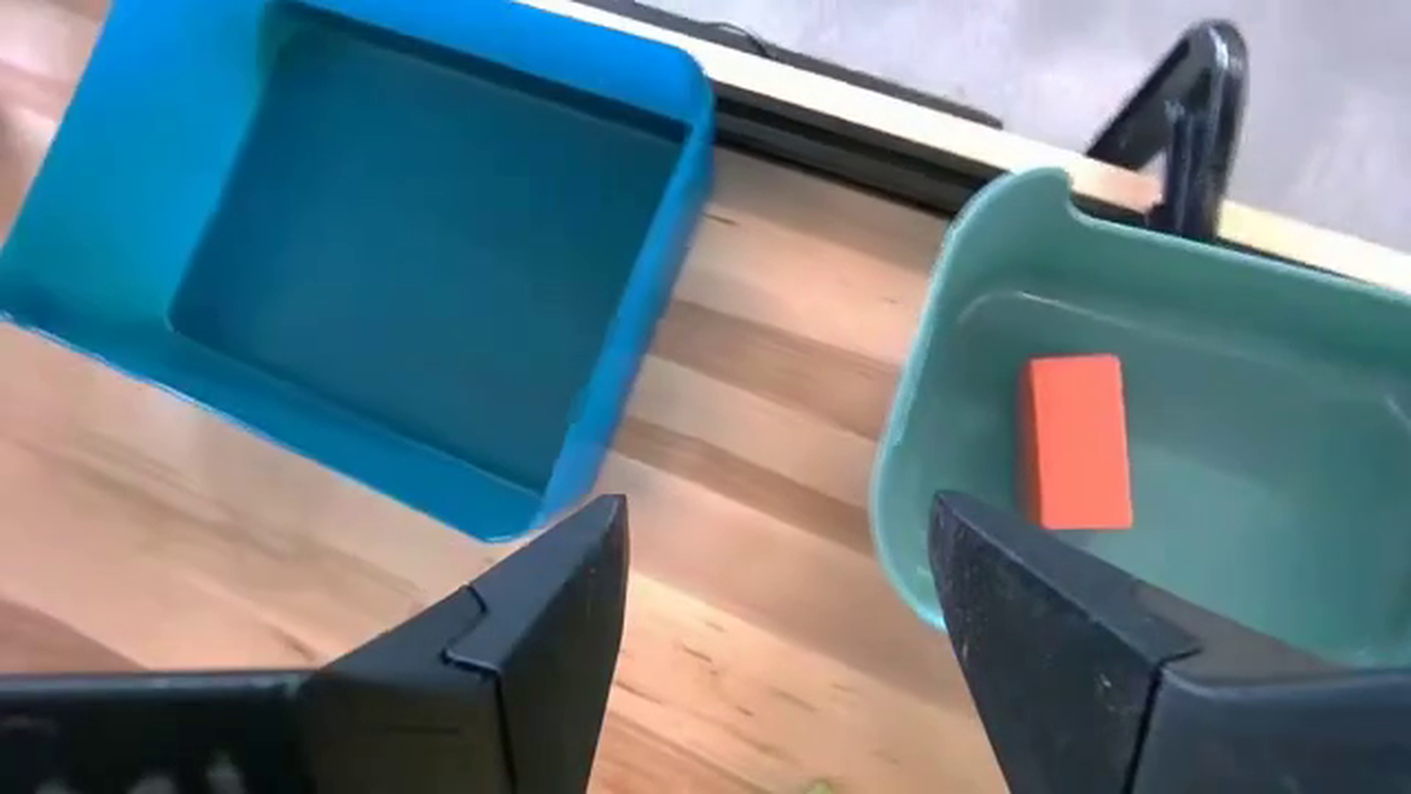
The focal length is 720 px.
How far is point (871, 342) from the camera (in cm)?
30.3
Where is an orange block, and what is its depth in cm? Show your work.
Position in the image: (1074, 475)
Edges: (1066, 358), (1078, 528)
Size in pixels = √((1078 - 1066)² + (528 - 358)²) = 170 px
Actual size ≈ 6.0 cm
Distance from the camera = focal length · actual size / size in pixels = 720 · 6.0 / 170 = 25.4 cm
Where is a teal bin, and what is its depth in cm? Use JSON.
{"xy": [1262, 345], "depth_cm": 27.6}
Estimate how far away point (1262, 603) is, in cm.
27.2
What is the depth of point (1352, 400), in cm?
27.2
